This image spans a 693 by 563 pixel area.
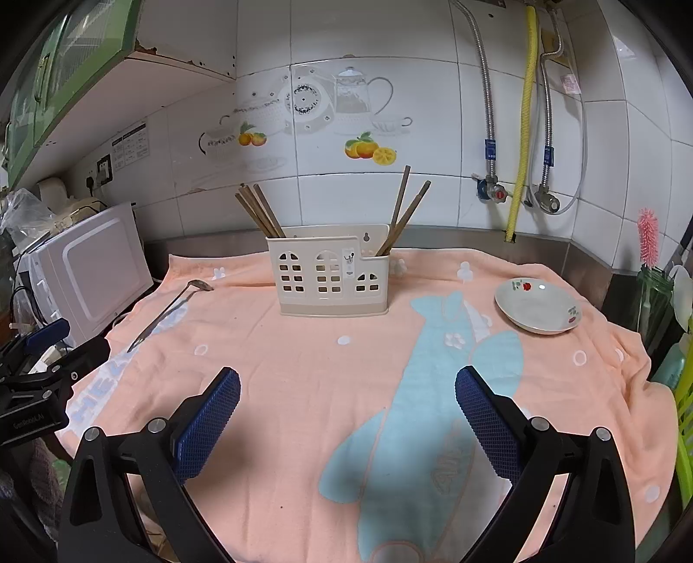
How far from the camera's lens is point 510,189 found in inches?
17.88

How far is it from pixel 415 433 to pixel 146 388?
38.1 cm

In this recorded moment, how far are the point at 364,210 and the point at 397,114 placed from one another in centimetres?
21.2

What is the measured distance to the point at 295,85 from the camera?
1.322 feet

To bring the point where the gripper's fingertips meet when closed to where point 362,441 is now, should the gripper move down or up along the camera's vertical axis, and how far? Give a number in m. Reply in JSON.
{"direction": "down", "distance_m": 0.121}

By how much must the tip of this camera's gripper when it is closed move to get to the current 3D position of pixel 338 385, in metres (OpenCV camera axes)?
(-0.011, 0.080, 0.200)

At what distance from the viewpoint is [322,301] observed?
450 mm

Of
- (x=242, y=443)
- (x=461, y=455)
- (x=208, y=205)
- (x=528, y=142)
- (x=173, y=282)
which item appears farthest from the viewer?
(x=173, y=282)

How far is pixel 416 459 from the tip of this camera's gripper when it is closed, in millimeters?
183

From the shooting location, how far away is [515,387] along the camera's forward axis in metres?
0.290

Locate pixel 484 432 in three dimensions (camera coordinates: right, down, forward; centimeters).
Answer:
(5.0, 5.0, 7.8)

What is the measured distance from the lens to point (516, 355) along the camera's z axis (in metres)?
0.342

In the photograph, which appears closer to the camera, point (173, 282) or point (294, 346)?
point (294, 346)

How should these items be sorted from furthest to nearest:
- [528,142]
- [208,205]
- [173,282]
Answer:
1. [173,282]
2. [208,205]
3. [528,142]

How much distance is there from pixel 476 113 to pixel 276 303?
555 mm

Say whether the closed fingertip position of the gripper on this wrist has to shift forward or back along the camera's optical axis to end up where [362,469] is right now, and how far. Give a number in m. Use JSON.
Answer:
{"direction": "forward", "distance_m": 0.097}

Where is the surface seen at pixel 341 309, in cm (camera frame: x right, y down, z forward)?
(-0.7, 2.4, 45.4)

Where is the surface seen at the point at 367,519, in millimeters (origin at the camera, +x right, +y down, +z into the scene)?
(20, 204, 177)

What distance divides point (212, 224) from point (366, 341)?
0.462 metres

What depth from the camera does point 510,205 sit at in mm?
474

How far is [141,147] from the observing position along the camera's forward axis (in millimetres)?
471

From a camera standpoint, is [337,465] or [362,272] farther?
[362,272]

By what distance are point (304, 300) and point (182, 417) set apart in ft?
1.263

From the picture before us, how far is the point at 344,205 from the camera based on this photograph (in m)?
0.527

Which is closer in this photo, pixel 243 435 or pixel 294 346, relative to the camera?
pixel 243 435

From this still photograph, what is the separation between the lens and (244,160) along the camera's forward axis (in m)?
0.492

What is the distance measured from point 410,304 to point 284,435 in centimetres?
32.4
